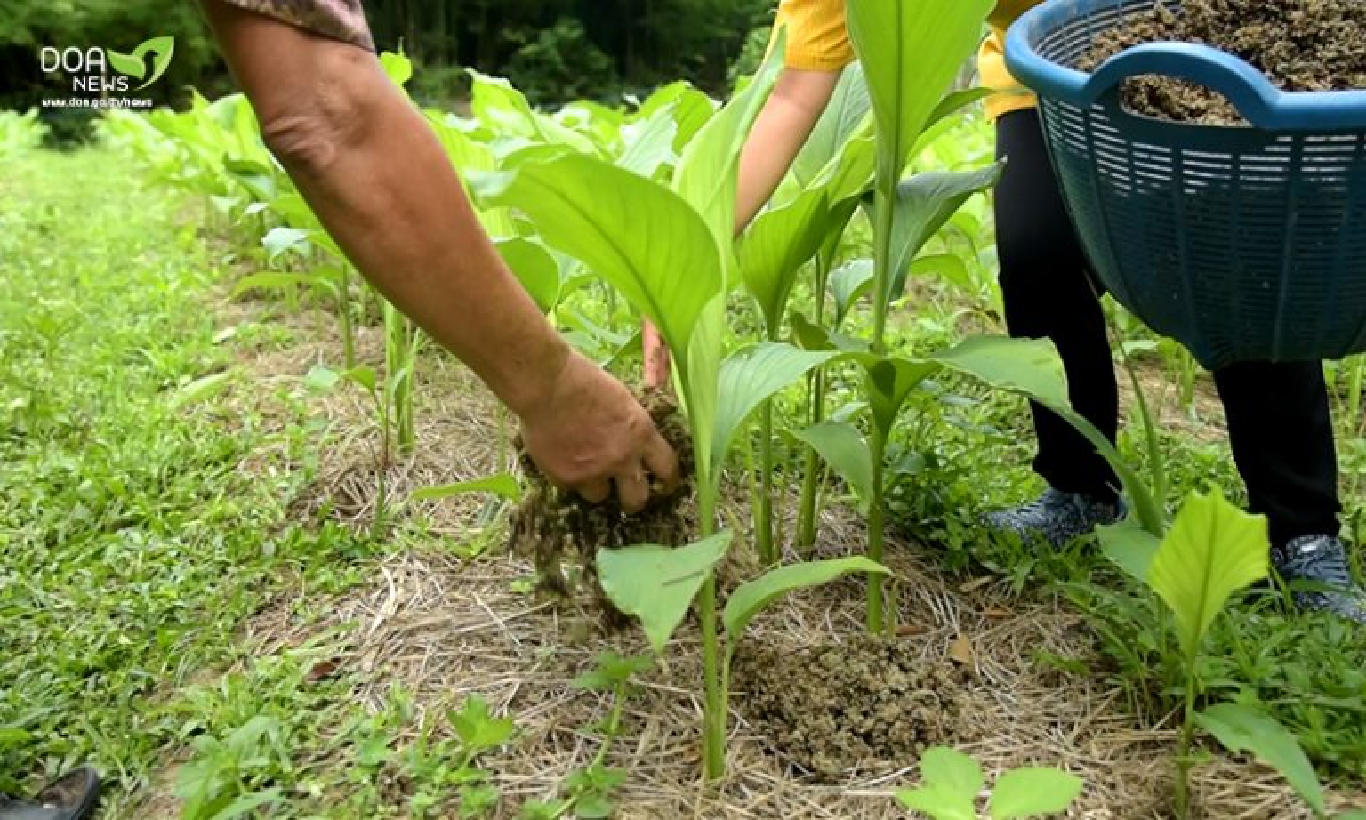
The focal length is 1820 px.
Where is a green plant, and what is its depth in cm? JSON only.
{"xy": [674, 301], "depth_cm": 172.3}
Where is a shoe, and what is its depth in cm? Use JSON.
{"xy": [1055, 516], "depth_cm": 232.6}
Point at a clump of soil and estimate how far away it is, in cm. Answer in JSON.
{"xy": [849, 703], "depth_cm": 192.3}
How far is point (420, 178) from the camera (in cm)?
160.2
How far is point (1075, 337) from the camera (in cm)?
226.2
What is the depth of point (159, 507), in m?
2.45
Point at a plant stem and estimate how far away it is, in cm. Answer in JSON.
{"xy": [879, 351], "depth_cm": 197.5}
